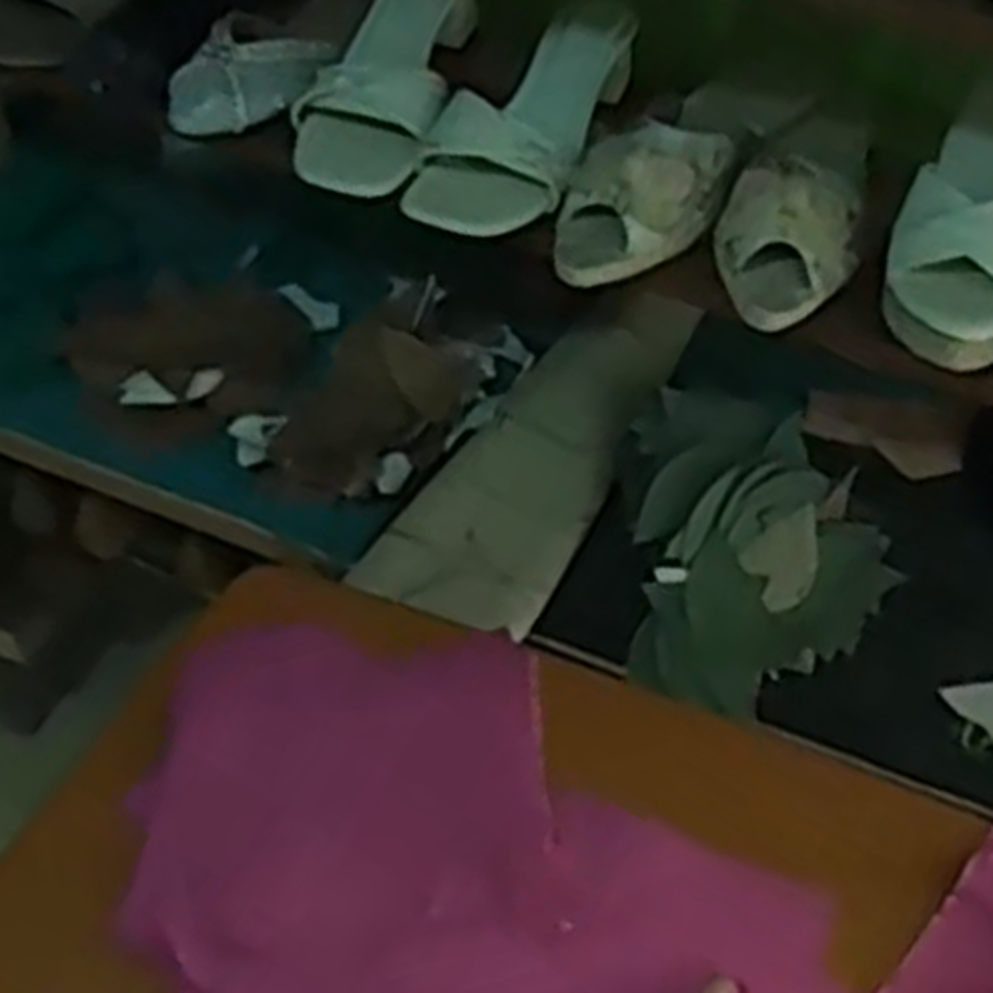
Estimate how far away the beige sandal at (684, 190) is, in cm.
97.5
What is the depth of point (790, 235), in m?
0.93
